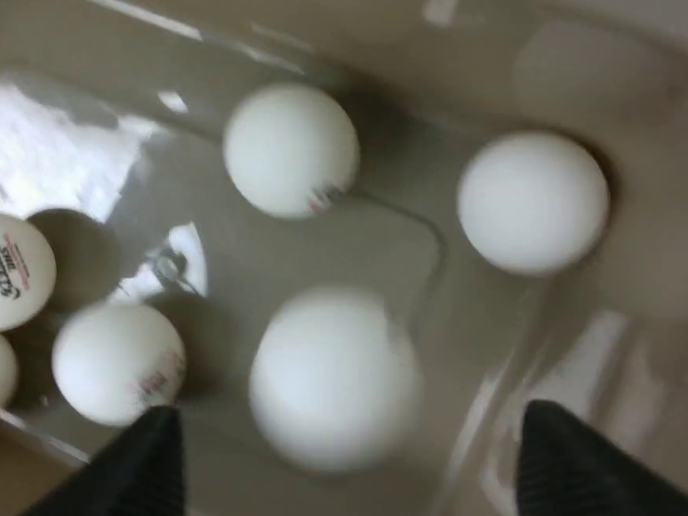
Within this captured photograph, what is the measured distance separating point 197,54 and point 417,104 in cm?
7.9

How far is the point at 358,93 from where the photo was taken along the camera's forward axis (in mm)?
236

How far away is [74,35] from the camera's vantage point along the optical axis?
0.858 ft

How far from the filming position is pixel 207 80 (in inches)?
9.82

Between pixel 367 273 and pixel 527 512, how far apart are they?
13.7 cm

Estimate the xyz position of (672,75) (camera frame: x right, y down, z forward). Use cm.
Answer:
(6.6, -3.6, 14.7)

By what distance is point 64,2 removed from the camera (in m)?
0.26

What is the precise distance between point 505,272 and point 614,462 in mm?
146

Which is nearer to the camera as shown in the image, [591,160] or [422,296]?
[591,160]

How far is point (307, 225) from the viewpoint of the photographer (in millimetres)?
247

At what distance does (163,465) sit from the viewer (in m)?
0.10

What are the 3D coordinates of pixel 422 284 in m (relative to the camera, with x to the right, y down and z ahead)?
(0.026, 0.009, 0.241)

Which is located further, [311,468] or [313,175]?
[311,468]

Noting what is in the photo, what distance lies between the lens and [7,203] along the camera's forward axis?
26.8cm

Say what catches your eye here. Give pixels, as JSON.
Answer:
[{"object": "blurred ball", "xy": [333, 378]}]

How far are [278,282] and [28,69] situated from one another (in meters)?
0.12

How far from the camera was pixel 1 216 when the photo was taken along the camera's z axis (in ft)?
0.77
